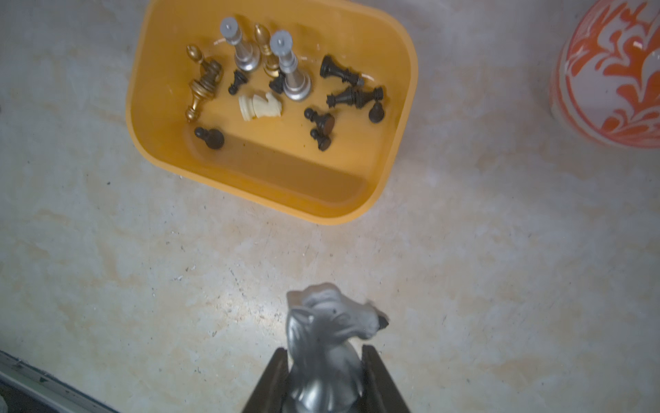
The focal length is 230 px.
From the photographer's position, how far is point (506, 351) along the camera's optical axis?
0.790 ft

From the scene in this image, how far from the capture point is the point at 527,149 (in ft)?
0.757

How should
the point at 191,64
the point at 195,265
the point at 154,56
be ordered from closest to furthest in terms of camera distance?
the point at 154,56 → the point at 191,64 → the point at 195,265

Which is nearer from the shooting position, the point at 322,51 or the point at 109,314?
the point at 322,51

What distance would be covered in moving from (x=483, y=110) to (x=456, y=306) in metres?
0.190

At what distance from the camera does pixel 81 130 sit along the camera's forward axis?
0.965 feet

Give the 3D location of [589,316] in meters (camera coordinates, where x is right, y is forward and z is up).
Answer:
(0.263, 0.230, -0.092)

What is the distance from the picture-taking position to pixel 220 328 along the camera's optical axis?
0.918 feet

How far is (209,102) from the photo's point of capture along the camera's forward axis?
10.51 inches

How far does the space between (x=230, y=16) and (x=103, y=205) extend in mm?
263

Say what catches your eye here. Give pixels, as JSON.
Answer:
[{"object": "orange-and-white patterned bowl", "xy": [614, 71]}, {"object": "silver knight", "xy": [332, 319]}]

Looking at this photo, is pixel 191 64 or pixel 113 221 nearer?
pixel 191 64

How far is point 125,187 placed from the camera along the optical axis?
0.289m

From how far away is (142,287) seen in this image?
0.291m

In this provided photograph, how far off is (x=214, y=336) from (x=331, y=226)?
19.0 centimetres

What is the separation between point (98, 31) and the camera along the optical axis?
0.287 meters

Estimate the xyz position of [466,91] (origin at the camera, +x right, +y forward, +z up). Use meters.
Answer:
(0.143, 0.236, 0.119)
